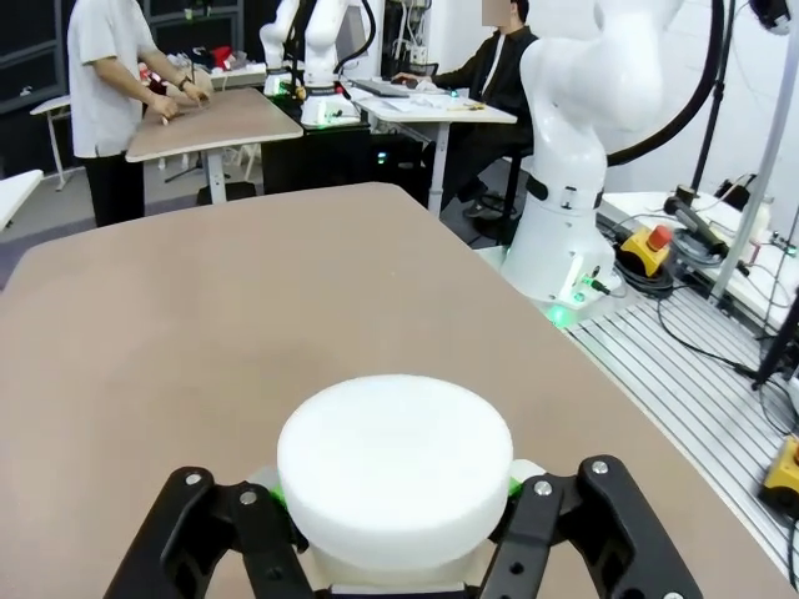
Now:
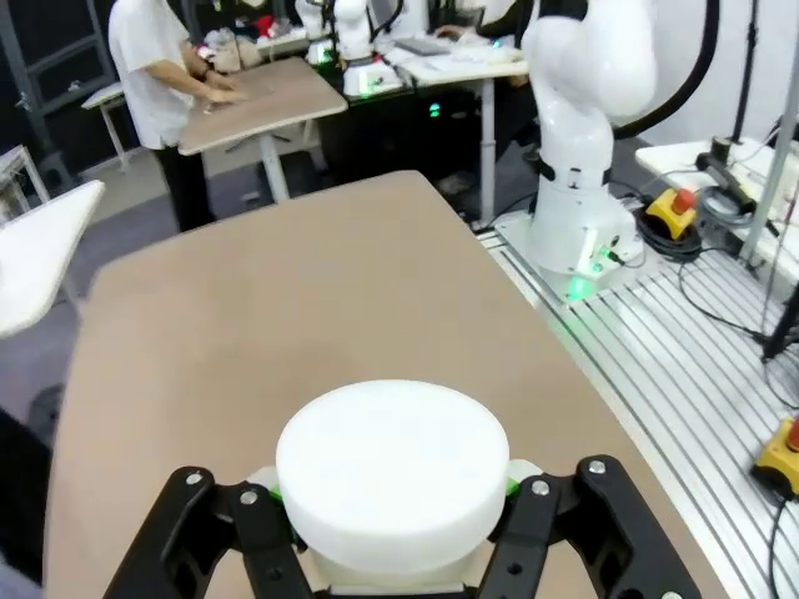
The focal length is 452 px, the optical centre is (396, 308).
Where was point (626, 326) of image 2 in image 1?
[612, 355]
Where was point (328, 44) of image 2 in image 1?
[287, 77]
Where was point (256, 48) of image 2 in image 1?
[210, 77]
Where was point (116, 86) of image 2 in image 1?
[66, 98]
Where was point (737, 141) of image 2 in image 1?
[695, 193]
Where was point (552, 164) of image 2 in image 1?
[545, 181]
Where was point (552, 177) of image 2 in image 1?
[544, 196]
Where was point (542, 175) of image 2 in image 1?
[531, 195]
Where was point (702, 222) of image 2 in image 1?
[673, 262]
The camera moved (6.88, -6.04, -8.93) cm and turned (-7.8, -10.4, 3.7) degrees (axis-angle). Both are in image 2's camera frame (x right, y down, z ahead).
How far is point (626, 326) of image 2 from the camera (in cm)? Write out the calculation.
Same point in image 1: (612, 355)
Lens distortion: too large to triangulate
Estimated depth ≈ 62.4 cm
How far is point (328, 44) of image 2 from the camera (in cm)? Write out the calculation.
Same point in image 1: (287, 77)
Lens distortion: too large to triangulate
Estimated depth ≈ 201.5 cm
